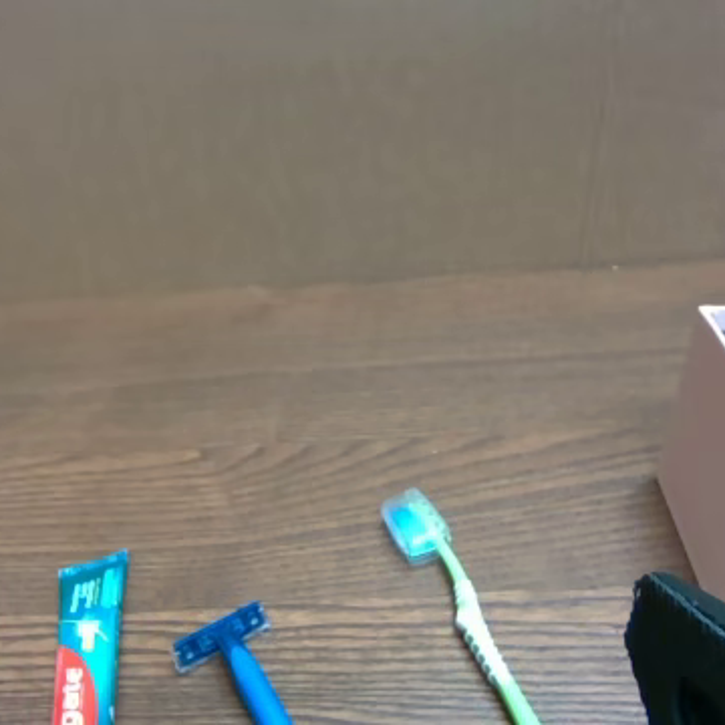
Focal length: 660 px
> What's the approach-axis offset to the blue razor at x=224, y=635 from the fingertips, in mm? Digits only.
124
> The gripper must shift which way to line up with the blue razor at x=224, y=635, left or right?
left
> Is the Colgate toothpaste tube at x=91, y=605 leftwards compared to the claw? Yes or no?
Yes
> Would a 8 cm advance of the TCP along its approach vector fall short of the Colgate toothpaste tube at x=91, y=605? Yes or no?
Yes
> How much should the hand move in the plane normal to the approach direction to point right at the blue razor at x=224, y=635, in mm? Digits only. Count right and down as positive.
(-37, 149)
